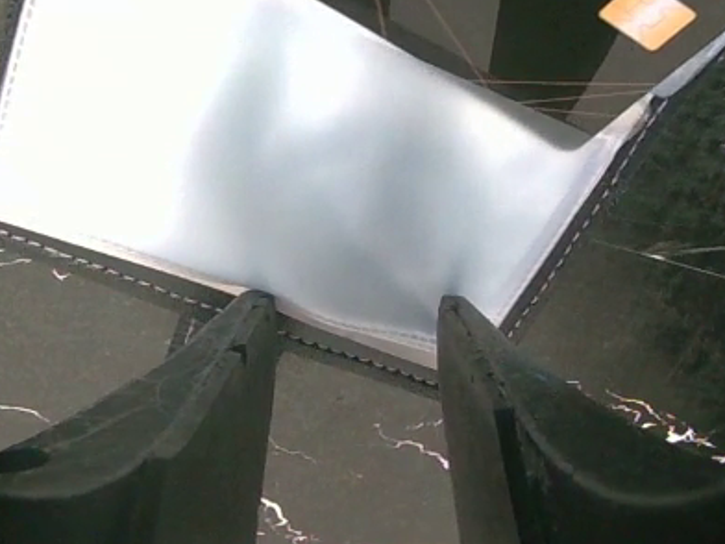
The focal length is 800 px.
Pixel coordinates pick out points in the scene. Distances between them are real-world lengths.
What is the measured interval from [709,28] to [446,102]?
0.04 m

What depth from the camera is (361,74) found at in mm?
129

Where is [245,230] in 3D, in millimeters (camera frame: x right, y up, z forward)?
(-21, 8, 146)

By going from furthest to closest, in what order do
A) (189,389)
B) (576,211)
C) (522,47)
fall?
(576,211)
(522,47)
(189,389)

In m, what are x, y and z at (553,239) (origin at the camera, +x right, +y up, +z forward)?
(0.035, 0.006, 0.146)

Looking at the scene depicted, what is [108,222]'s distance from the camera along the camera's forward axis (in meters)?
0.14

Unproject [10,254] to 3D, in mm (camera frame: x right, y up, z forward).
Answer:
(-66, 3, 150)

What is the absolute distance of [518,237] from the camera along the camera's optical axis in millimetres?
145

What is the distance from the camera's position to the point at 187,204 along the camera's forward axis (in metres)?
0.14

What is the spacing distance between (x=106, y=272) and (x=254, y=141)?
41mm

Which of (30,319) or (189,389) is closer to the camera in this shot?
(189,389)

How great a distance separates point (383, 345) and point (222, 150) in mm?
51

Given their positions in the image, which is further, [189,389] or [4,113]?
[4,113]

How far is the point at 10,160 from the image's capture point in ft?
0.46

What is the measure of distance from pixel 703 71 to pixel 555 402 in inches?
2.72

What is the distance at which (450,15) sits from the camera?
11.5cm

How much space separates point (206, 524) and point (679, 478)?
0.06 m

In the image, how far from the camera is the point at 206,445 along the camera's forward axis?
8.6 centimetres

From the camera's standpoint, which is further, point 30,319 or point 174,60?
point 30,319

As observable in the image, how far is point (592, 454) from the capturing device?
0.07 meters

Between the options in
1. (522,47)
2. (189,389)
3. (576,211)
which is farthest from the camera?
(576,211)

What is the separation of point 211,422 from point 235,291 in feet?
0.22

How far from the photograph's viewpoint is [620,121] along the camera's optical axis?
5.24 inches
